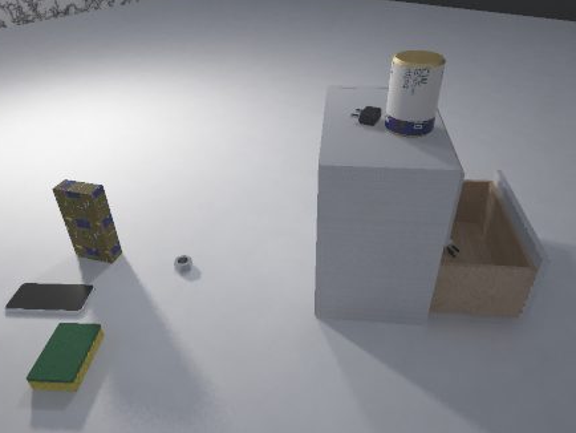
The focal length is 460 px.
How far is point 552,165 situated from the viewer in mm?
1239

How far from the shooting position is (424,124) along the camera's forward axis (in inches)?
26.96

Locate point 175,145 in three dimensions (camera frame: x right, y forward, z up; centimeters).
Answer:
(-33.7, 137.6, 21.3)

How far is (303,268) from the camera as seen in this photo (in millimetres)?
911

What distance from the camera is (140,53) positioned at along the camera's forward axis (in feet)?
7.216

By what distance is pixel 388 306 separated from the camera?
0.769 m

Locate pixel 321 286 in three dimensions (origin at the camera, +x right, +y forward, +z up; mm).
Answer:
(56, 760, -116)

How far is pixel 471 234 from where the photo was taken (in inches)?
38.13

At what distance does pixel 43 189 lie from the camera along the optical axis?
1178 mm

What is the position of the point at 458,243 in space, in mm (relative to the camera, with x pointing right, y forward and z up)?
(348, 944, -56)

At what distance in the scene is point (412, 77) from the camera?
646 mm

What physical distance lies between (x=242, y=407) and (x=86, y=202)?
0.471 m

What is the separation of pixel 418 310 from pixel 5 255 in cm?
83.9

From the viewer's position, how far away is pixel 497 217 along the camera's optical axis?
0.890 meters

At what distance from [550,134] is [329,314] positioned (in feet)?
3.334

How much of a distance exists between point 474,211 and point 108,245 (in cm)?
76.4
